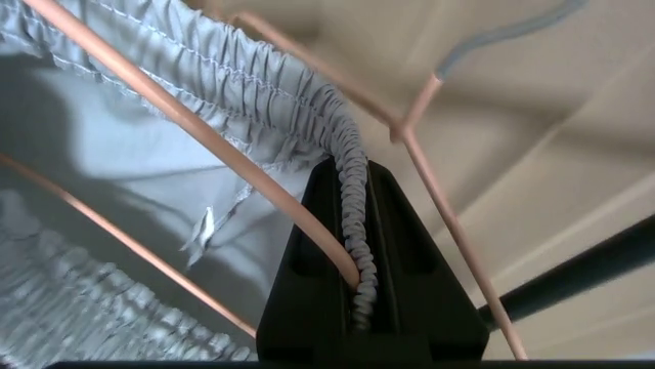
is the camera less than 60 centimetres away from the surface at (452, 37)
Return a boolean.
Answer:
true
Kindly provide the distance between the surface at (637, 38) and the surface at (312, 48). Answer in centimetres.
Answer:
about 32.1 centimetres
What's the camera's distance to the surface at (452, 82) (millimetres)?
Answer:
about 336 millimetres
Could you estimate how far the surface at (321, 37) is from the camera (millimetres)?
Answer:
about 322 millimetres
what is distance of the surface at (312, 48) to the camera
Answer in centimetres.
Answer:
about 32.6 centimetres
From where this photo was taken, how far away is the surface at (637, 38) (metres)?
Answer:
about 0.322 metres
